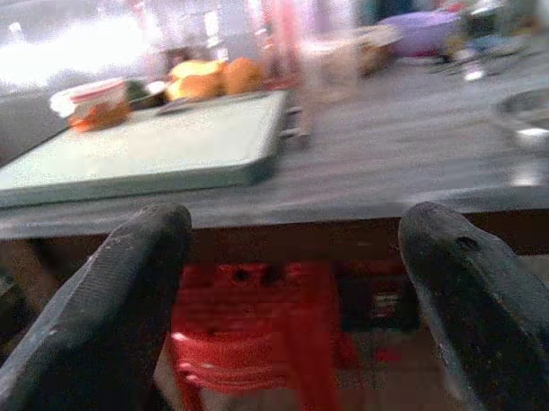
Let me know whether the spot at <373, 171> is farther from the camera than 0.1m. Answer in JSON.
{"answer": true}
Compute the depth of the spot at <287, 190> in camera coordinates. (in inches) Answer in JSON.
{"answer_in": 13.4}
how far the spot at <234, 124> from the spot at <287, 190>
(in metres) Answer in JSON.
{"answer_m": 0.175}
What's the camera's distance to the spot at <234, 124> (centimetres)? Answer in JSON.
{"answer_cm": 47.4}
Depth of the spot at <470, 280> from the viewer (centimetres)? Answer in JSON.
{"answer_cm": 6.9}
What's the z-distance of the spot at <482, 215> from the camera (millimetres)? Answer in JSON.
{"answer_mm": 274}
